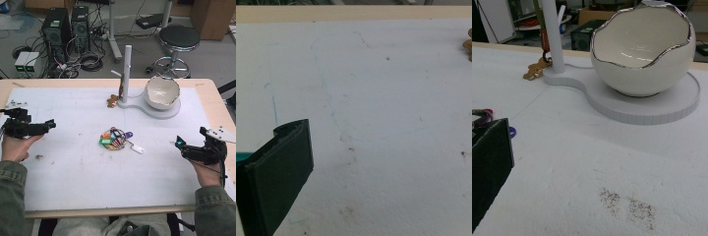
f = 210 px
Next, the distance between the white table cover located at (376, 98) and pixel (328, 212). I need it in centimeters.
Answer:
12.8
Does pixel (276, 105) appear closer to the camera than pixel (328, 212) in this picture?
Answer:
no
Checking: how far is the white table cover located at (376, 98) from my camera right now? I need it in centimeters.
Answer:
24.3
Tell me how far into the scene pixel (447, 211) sits, measured from the camera. I need it in centimeters.
Answer:
17.4
Q: distance between pixel (276, 105) and pixel (429, 83)? I need it in centimeters.
Answer:
18.0
How far does the camera sit from pixel (429, 83)? I need it in centimeters.
Answer:
26.5
